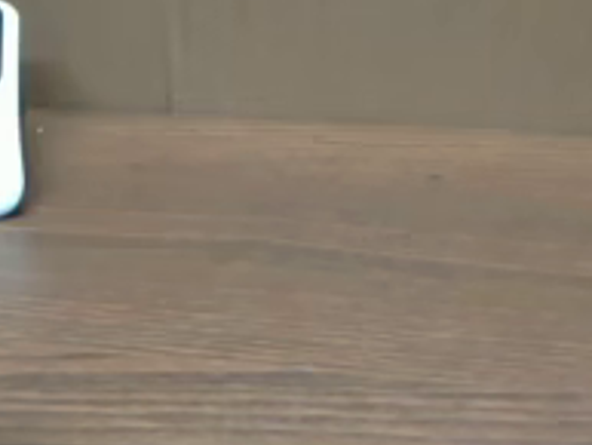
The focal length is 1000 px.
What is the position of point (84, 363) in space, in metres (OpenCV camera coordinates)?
(-0.089, 0.059, 0.421)

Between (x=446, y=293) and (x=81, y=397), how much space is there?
173 millimetres

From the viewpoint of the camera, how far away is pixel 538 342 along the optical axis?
434 millimetres

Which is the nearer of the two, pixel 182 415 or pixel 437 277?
pixel 182 415

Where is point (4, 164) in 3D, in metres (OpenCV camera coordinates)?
(-0.153, -0.031, 0.515)

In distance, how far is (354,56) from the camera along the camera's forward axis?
619mm

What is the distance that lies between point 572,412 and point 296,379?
0.109 meters

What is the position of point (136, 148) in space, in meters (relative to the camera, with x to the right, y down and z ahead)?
(-0.098, -0.046, 0.610)

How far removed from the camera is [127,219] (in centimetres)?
53.1

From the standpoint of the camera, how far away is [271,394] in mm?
405

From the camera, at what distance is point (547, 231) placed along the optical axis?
516 millimetres

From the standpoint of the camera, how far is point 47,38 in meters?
0.645

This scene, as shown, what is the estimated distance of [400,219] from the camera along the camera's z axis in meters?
0.530

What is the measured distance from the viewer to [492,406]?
0.398 meters

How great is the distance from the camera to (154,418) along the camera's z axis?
1.287 ft

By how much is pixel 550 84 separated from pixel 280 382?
294 mm

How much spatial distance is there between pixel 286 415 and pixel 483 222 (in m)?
0.182

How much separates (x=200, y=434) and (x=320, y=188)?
20.7 cm

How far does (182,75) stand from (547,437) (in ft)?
1.168
